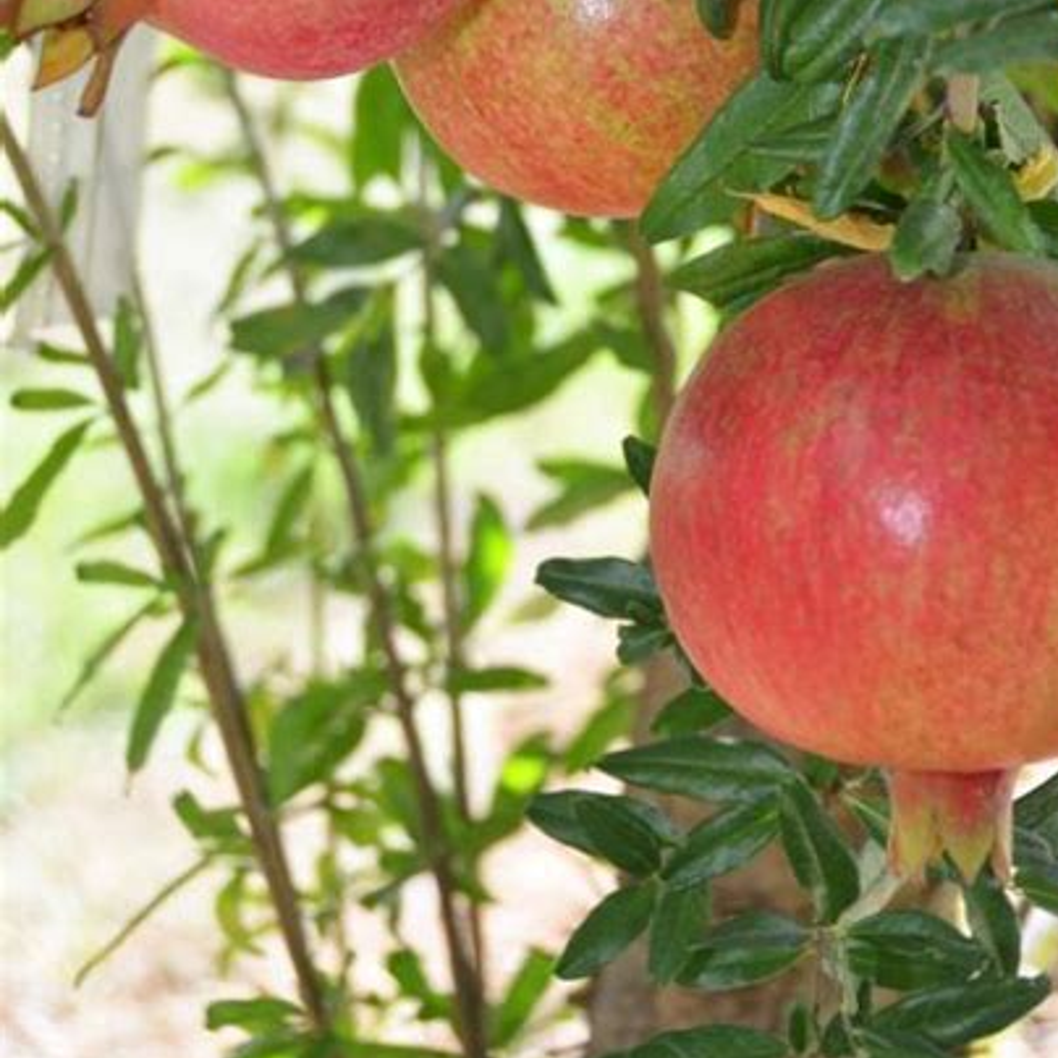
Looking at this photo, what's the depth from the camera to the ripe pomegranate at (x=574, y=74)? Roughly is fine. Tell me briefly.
The ripe pomegranate at (x=574, y=74) sits about 800 millimeters away.
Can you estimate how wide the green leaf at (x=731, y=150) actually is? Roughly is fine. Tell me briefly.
14 millimeters wide.
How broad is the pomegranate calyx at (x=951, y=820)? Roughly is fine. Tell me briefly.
Around 20 millimeters across.
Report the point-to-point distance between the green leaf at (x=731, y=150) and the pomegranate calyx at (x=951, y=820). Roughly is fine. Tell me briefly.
Close to 123 millimeters.
